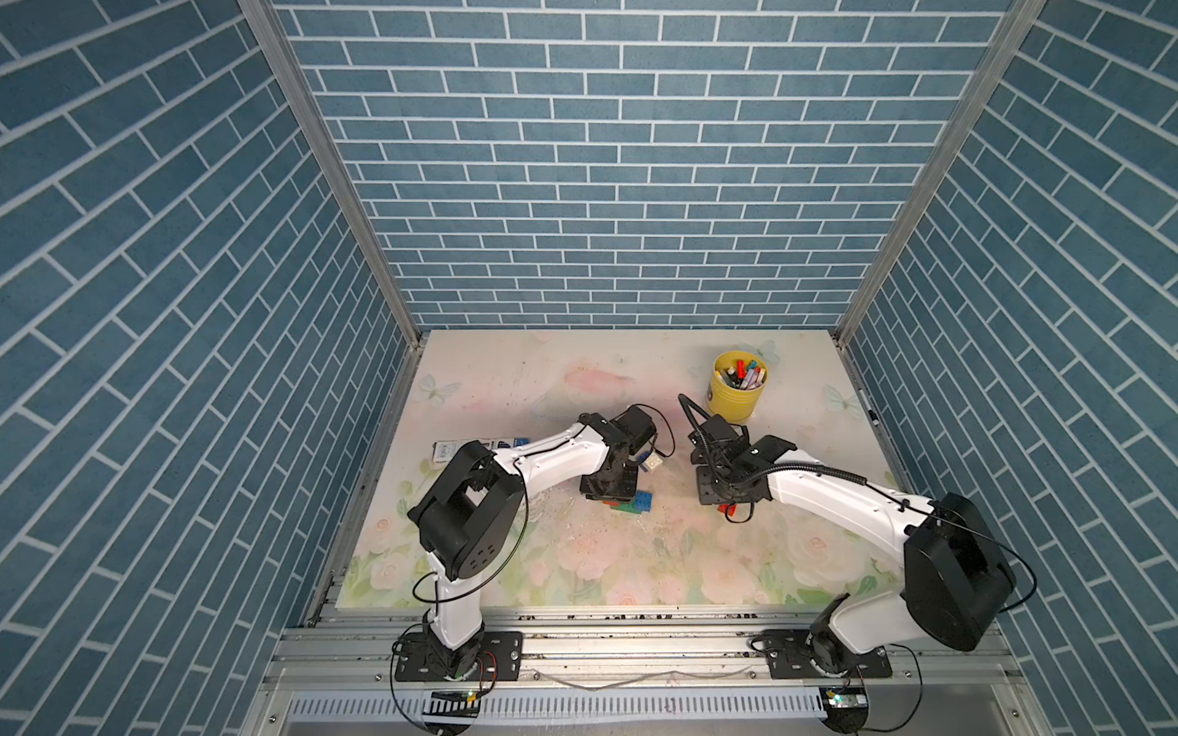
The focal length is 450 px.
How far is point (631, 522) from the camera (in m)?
0.903
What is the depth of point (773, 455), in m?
0.614
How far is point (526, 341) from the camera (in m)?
1.226
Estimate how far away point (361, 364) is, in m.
1.012
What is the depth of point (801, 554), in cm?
87.1
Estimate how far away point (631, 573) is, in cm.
84.4
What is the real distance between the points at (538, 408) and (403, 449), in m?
0.310
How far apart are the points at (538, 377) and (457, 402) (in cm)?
20.5
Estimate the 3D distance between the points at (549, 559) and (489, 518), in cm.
43.1
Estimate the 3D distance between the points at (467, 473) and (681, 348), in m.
0.819
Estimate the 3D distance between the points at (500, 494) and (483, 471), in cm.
6.0
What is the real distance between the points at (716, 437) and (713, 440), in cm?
0.8
